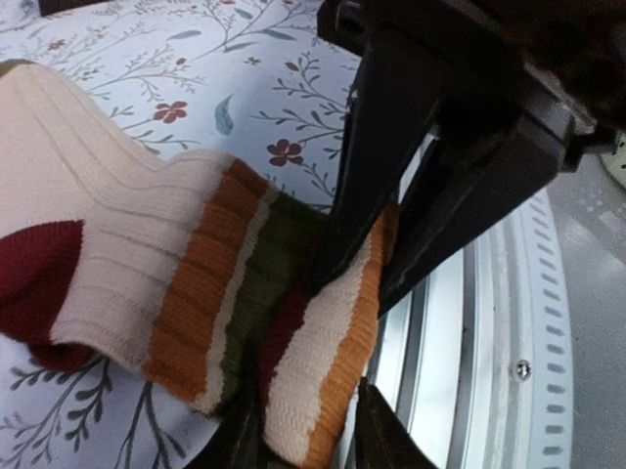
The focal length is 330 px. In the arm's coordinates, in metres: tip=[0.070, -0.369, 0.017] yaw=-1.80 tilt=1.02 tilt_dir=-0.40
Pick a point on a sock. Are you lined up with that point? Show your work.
Sock: at (320, 341)
Going straight down, the gripper lands at: (311, 398)
Gap right in the image ≈ -0.003 m
Gap up in the image ≈ 0.014 m
Image right, in the arm's axes = (cos(yaw), sin(yaw)) = (cos(-1.80), sin(-1.80)) = (-0.227, -0.974)
Image up, in the arm's axes = (-sin(yaw), cos(yaw)) = (0.974, -0.227)
Move = gap right × image right + gap up × image up = -0.003 × (-0.227, -0.974) + 0.014 × (0.974, -0.227) = (0.014, 0.000) m
Target = tip + move = (0.070, -0.369) + (0.014, 0.000) = (0.084, -0.369) m
Length of the move = √(0.014² + 0.000²) = 0.014 m
Lined up (within 0.02 m)? 0.014 < 0.02, so yes
